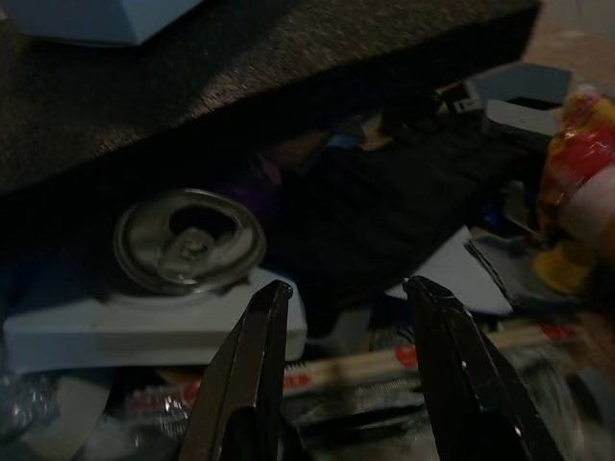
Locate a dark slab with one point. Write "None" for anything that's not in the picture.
240,77
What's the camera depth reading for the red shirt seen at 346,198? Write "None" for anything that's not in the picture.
None
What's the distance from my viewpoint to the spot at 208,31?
Approx. 126 millimeters
